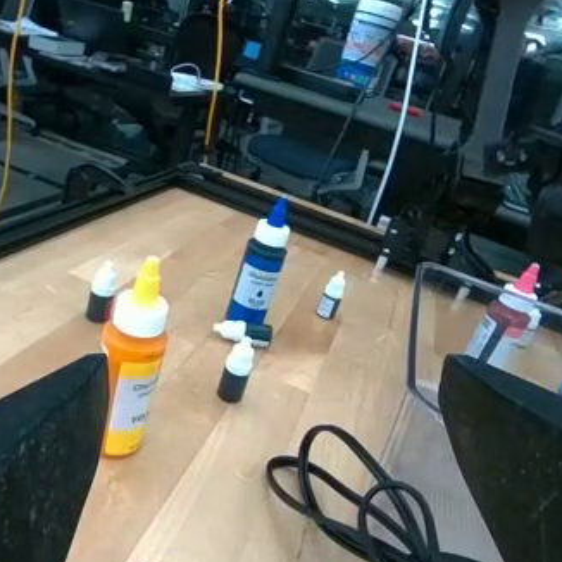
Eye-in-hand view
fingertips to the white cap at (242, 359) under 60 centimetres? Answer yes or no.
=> Yes.
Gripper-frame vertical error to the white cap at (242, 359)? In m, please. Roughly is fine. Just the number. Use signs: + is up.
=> -0.13
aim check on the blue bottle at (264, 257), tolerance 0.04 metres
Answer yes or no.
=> No.
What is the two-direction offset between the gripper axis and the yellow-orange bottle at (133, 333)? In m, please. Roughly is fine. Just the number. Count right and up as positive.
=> (-0.05, -0.07)
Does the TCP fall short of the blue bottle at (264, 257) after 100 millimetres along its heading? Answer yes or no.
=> Yes.
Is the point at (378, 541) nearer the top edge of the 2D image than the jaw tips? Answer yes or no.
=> No.
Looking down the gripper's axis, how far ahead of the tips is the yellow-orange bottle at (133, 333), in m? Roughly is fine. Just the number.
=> 0.17
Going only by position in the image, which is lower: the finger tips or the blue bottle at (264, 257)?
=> The finger tips.
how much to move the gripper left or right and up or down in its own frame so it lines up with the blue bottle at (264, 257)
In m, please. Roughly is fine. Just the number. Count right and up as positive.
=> (0.03, -0.08)
